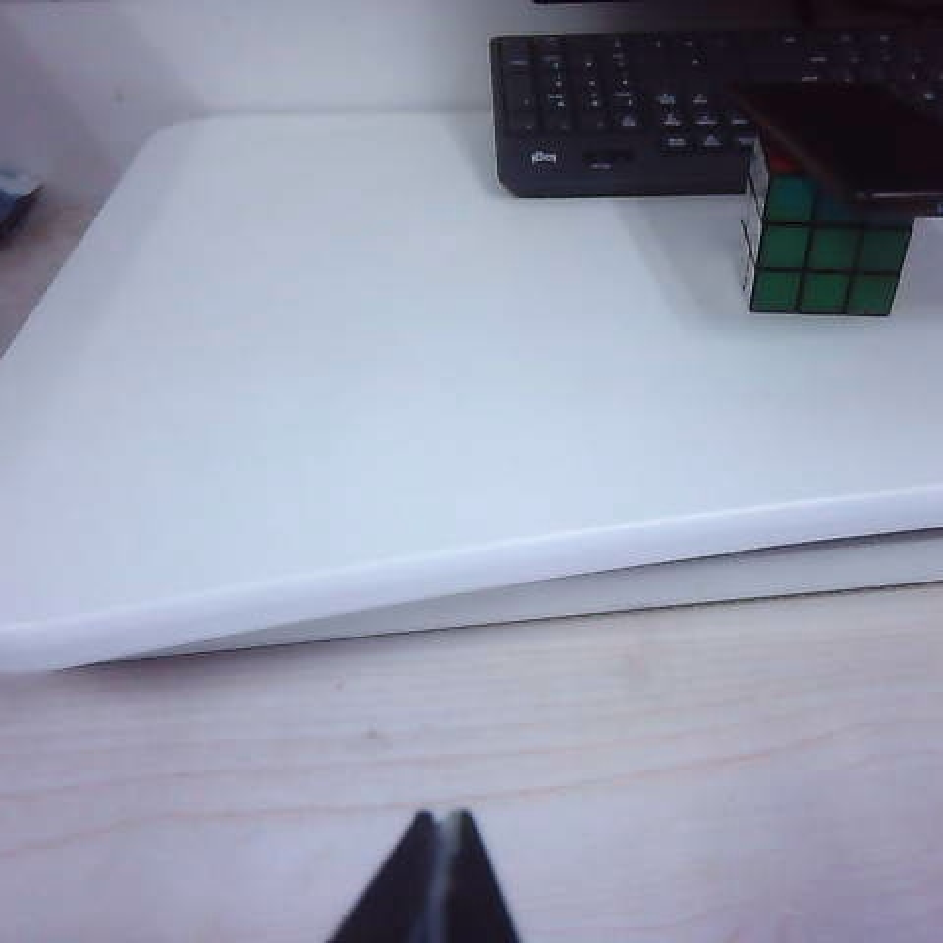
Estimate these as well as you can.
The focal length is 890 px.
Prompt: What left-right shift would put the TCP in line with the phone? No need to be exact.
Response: 137 mm right

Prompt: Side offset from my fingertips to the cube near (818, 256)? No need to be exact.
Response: 121 mm right

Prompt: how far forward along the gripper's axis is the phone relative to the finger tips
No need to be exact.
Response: around 285 mm

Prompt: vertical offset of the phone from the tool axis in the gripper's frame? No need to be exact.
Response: 21 mm up

